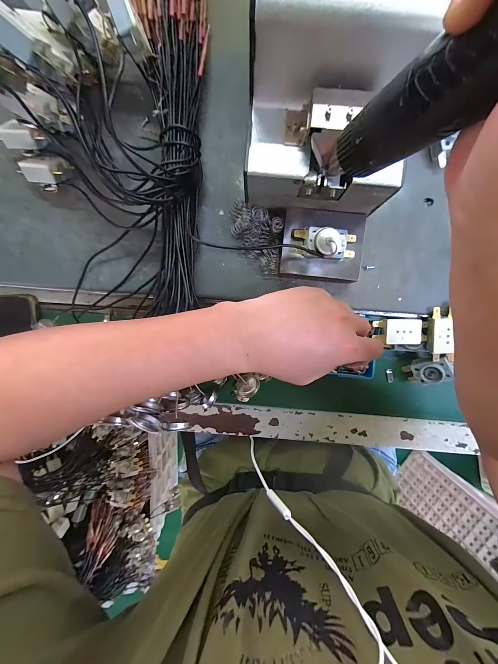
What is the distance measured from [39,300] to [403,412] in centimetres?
47.6

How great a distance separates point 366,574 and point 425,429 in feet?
0.642

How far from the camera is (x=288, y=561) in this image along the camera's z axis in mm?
214

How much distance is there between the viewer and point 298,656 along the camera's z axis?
6.25 inches

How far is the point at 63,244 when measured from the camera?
30.4 cm

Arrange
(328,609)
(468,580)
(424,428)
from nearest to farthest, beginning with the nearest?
(328,609), (468,580), (424,428)

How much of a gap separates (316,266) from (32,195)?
322mm

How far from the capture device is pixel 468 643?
0.159 m

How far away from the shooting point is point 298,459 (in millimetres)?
349

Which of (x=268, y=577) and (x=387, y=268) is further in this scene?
(x=387, y=268)

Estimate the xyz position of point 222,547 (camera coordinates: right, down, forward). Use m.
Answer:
(-0.020, 0.167, 0.214)

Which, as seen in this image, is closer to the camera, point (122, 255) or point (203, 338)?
point (203, 338)

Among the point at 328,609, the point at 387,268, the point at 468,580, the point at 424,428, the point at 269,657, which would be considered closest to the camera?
the point at 269,657

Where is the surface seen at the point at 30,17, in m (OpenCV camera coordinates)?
(-0.174, -0.251, 0.218)

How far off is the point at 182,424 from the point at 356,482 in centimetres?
24.6

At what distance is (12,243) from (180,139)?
0.731 feet

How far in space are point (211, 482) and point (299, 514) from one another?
0.134 m

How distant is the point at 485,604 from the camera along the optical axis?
192 mm

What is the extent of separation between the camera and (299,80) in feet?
0.659

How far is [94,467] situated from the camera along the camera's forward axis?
0.603 meters

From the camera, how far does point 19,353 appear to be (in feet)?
0.511

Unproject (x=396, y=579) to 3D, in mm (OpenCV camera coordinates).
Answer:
(110, 183, 206)

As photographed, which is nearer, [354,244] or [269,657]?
[269,657]
